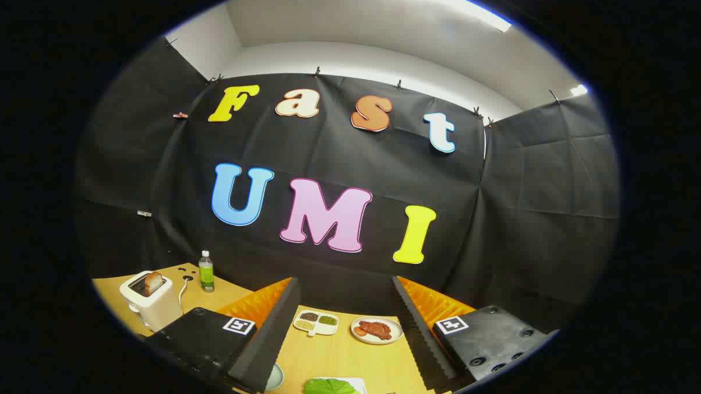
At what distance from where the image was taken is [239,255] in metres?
0.725

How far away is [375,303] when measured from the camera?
0.732m

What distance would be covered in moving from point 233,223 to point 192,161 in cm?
49.4

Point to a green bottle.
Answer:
[206,271]

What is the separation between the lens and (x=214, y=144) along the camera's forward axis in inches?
30.31

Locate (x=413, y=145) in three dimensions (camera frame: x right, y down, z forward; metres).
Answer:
(0.291, -0.278, 0.820)

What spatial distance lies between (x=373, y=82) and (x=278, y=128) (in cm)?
58.0

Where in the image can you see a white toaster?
[150, 304]

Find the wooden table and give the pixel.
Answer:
[344,357]

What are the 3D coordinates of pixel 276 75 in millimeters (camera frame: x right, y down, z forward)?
(-429, -828, 830)

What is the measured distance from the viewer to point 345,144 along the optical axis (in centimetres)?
80.1

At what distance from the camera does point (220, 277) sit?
70.5 cm

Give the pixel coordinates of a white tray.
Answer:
[360,384]

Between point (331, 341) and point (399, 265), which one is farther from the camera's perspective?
point (399, 265)

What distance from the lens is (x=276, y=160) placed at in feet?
2.552

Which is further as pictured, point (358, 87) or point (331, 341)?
point (358, 87)

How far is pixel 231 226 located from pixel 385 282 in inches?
29.81

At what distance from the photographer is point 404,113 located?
83.6cm

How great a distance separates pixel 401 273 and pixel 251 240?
68.5 cm

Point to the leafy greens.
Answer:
[329,390]

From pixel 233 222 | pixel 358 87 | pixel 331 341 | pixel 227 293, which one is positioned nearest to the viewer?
pixel 331 341

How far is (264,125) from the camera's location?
79.2cm
